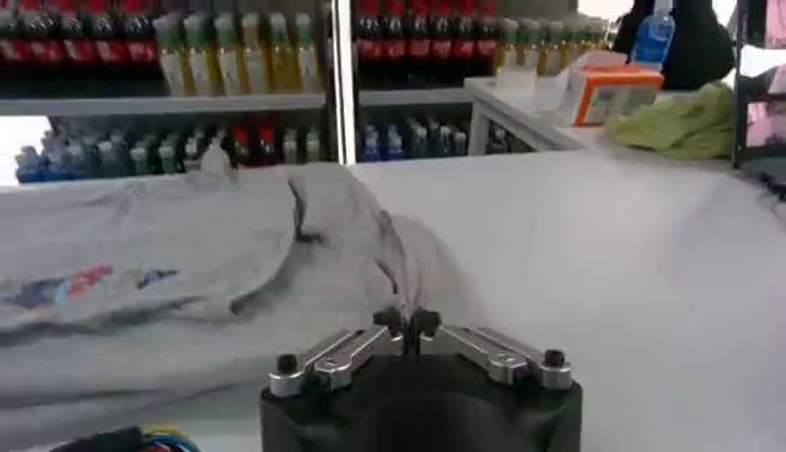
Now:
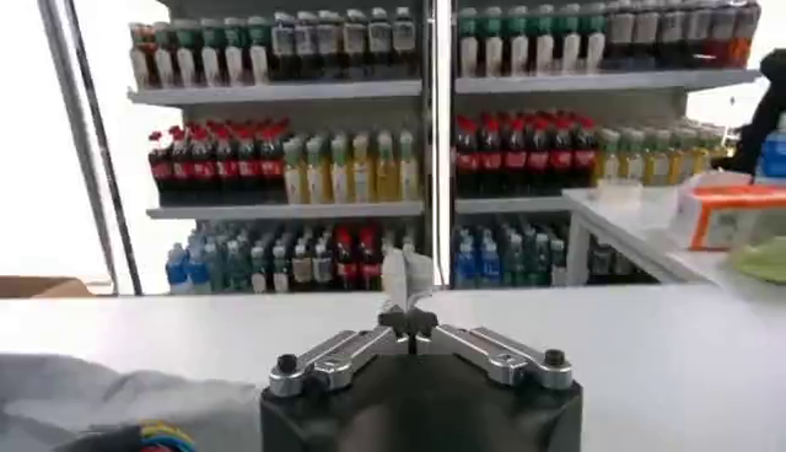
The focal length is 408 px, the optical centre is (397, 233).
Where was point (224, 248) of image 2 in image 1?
[94, 151]
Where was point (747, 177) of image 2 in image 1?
[624, 57]
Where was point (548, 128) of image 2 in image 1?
[451, 14]
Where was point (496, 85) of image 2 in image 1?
out of view
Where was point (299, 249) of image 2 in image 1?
[189, 150]
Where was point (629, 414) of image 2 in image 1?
[522, 246]
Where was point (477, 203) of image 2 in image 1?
[381, 95]
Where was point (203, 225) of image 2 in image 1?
[60, 127]
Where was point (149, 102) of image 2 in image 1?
out of view
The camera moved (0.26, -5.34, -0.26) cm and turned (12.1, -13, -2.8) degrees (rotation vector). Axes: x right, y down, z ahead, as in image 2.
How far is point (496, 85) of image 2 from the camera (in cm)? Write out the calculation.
Match in image 1: out of view, so can't triangulate
Estimated depth ≈ 116.9 cm
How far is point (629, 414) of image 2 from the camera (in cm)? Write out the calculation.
Match in image 1: (522, 246)
Lens distortion: small
With the camera's turn undone = (522, 246) rotated by (-12.1, 13, 2.8) degrees = (636, 350)
Shift in y = 350 − 414 = -64 px
Pixels from centre = 350 − 233 = 117 px
Depth = (focal length × move down − pixels from centre × move ahead) / shift = (408 × (-5.34) − 117 × (-0.26)) / (-64) = (-2178.72 − (-30.42)) / (-64) = -2148.3 / (-64) = 33.6 cm
